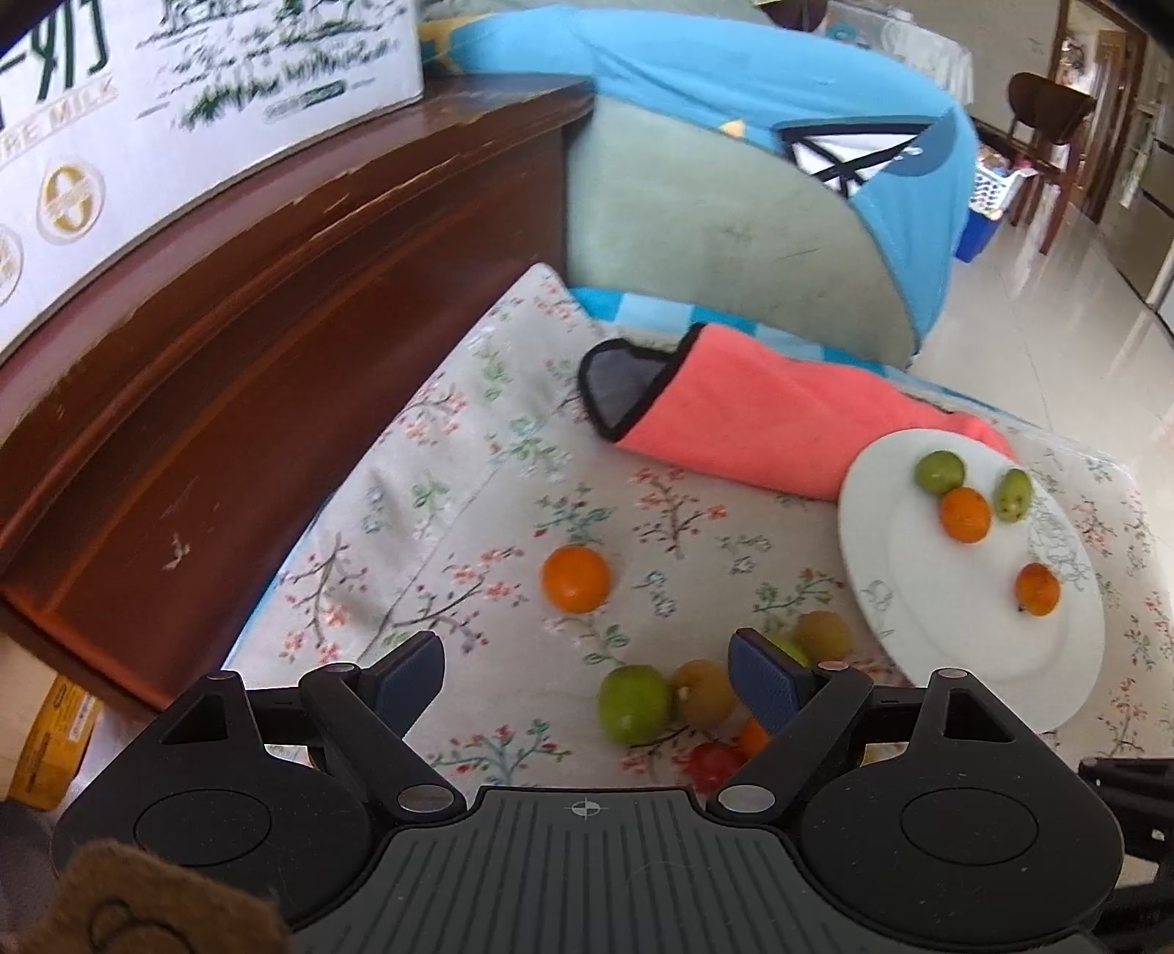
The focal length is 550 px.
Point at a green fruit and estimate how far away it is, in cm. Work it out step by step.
Pixel: (633, 704)
Edge pixels: (597, 705), (671, 705)
Size in pixels = 671 - 597 = 74 px
True size ~ 2.9 cm
Distance = focal length * true size / size in pixels = 550 * 2.9 / 74 = 21.6 cm
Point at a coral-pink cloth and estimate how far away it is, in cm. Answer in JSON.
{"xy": [743, 412], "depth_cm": 30.2}
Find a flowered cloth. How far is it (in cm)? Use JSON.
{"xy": [491, 472], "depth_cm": 31.2}
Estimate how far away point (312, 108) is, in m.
0.195
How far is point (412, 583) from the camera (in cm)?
26.5
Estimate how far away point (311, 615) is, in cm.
22.2
